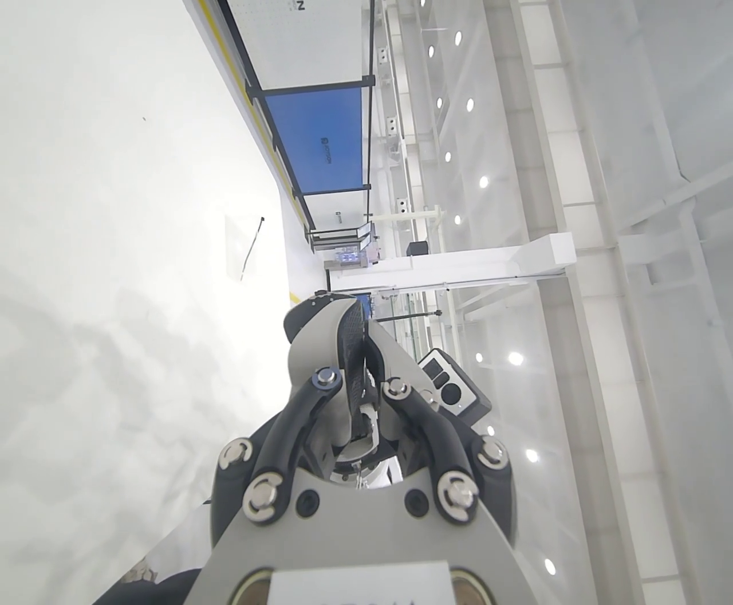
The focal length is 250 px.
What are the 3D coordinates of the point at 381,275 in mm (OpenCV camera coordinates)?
(298, -424, 3361)

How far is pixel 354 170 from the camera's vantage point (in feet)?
7.393

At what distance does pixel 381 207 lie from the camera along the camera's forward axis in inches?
162.26

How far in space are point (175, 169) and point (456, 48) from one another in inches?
215.41

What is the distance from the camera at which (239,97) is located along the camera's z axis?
156.5cm

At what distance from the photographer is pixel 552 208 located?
10.232 ft

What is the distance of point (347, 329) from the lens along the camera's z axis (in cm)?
10.4

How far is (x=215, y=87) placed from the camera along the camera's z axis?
35.6 centimetres

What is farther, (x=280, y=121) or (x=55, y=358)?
(x=280, y=121)

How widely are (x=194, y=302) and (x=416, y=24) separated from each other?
6.333 meters

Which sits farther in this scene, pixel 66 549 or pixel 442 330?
pixel 442 330

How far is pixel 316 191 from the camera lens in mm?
2454

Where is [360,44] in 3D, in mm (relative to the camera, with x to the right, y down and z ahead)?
(8, -1474, 1435)

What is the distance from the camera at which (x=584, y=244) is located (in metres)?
2.704

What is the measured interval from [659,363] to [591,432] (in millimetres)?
930

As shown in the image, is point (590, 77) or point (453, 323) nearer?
point (590, 77)

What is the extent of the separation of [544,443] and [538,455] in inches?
8.84
